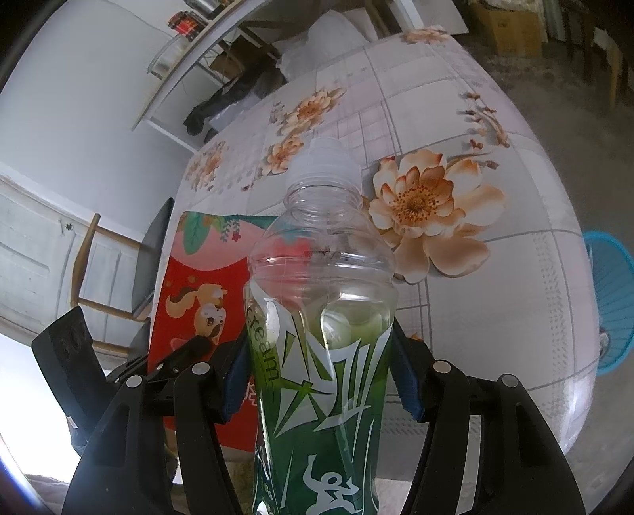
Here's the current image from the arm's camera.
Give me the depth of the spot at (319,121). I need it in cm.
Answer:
25.0 cm
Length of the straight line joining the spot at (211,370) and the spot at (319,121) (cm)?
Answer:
26.8 cm
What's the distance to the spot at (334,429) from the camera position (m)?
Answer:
0.074 m
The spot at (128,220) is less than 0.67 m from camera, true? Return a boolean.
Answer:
False
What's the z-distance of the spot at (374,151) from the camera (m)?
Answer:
0.186 m
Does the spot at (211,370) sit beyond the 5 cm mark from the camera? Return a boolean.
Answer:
True
